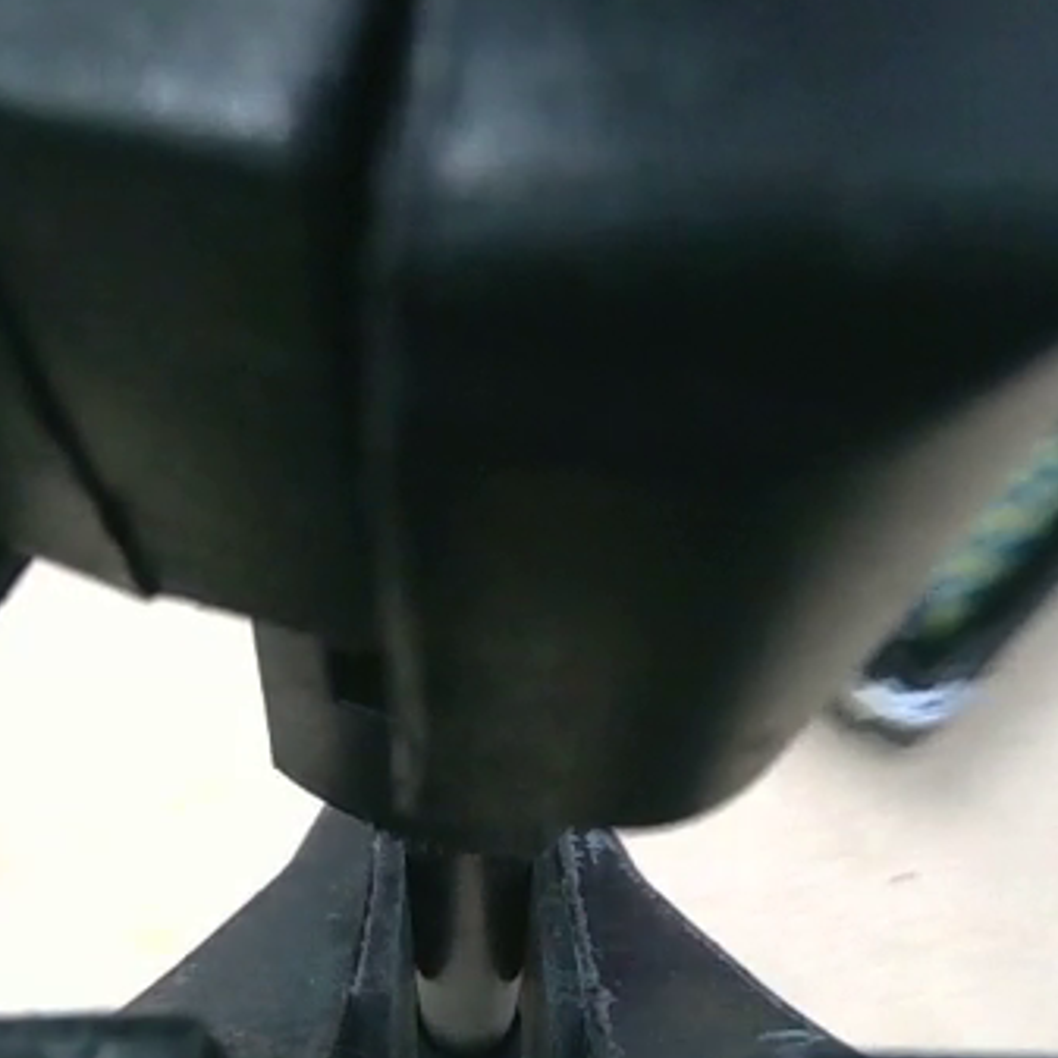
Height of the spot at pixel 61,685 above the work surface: 0 centimeters.
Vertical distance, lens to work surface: 37 centimeters.
